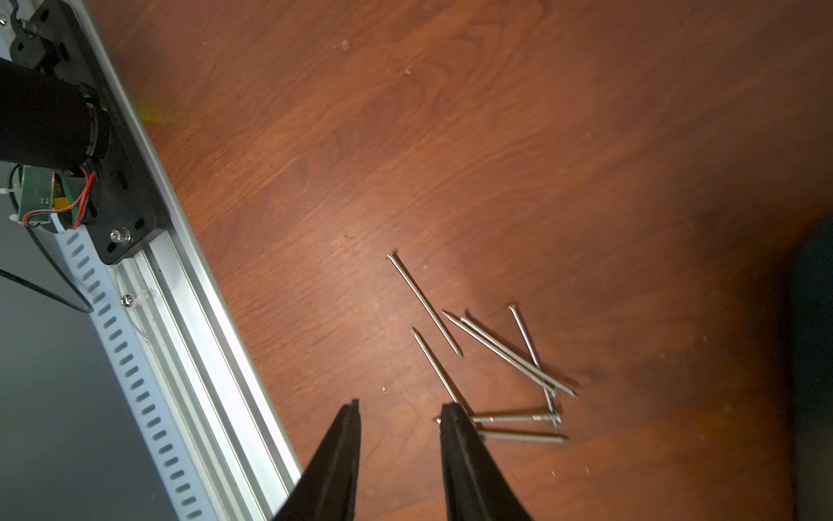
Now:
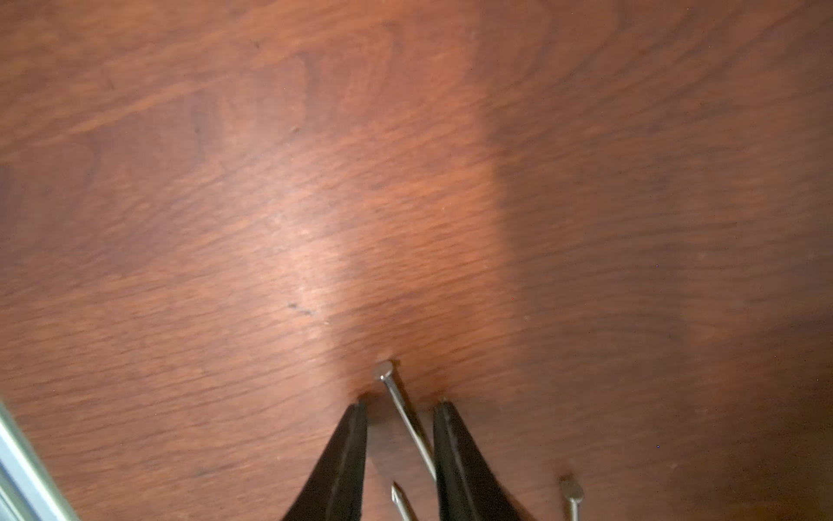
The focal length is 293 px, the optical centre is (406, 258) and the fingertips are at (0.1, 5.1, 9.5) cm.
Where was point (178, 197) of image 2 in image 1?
[296, 201]
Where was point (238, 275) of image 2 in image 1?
[322, 228]
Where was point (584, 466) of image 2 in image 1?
[517, 292]
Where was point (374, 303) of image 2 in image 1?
[381, 224]
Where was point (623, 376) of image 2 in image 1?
[516, 229]
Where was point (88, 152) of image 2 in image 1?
[265, 194]
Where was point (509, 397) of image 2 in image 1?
[459, 257]
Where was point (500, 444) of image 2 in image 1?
[463, 288]
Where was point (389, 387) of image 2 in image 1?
[396, 266]
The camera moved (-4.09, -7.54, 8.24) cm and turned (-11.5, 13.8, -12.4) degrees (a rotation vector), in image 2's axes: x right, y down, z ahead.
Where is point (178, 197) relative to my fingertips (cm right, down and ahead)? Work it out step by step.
Match in image 1: (296, 201)
Lens distortion: small
Without the rotation = (296, 201) rotated by (11.5, -13.8, 12.4) degrees = (219, 88)
Shift in y = 88 - 197 = -109 px
Pixels from centre = 88 - 258 = -170 px
Depth = (focal length * move down - pixels from centre * move ahead) / shift = (293 * (-7.54) - (-170) * 8.24) / (-109) = (-2209.22 - (-1400.8)) / (-109) = -808.42 / (-109) = 7.4 cm
Right of the camera = (x - centre x) * depth / focal length = (178 - 406) * 7.4 / 293 = -5.8 cm
Down from the camera = (y - centre y) * depth / focal length = (197 - 258) * 7.4 / 293 = -1.5 cm
From the fingertips = (right, down, depth) - fingertips = (-5.8, -1.5, 7.4) - (0.1, 5.1, 9.5) = (-5.9, -6.6, -2.1) cm
Would closing now pinch that exact spot? no
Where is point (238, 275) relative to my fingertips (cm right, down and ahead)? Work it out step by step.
Match in image 1: (322, 228)
Lens distortion: small
Without the rotation = (322, 228) rotated by (11.5, -13.8, 12.4) degrees = (249, 131)
Shift in y = 131 - 275 = -144 px
Pixels from centre = 131 - 258 = -127 px
Depth = (focal length * move down - pixels from centre * move ahead) / shift = (293 * (-7.54) - (-127) * 8.24) / (-144) = (-2209.22 - (-1046.48)) / (-144) = -1162.74 / (-144) = 8.1 cm
Right of the camera = (x - centre x) * depth / focal length = (238 - 406) * 8.1 / 293 = -4.6 cm
Down from the camera = (y - centre y) * depth / focal length = (275 - 258) * 8.1 / 293 = 0.5 cm
From the fingertips = (right, down, depth) - fingertips = (-4.6, 0.5, 8.1) - (0.1, 5.1, 9.5) = (-4.7, -4.6, -1.4) cm
Would closing now pinch that exact spot? no
